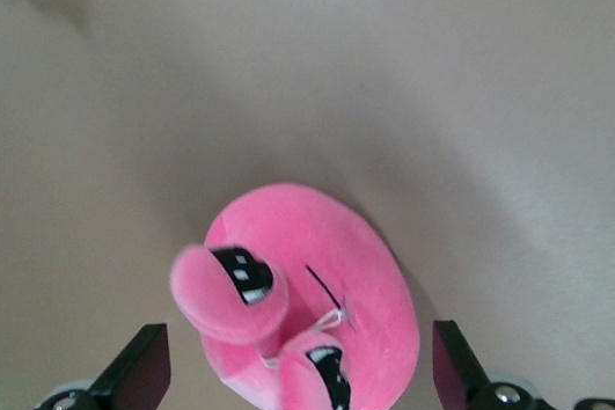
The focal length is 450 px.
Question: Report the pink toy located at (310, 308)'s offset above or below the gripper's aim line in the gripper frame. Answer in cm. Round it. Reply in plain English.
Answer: The up/down move of the end effector in its own frame that lines it up with the pink toy located at (310, 308) is 3 cm down.

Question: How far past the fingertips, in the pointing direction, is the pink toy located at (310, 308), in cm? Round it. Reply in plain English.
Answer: The remaining forward travel before the fingers are even with the pink toy located at (310, 308) is 9 cm.

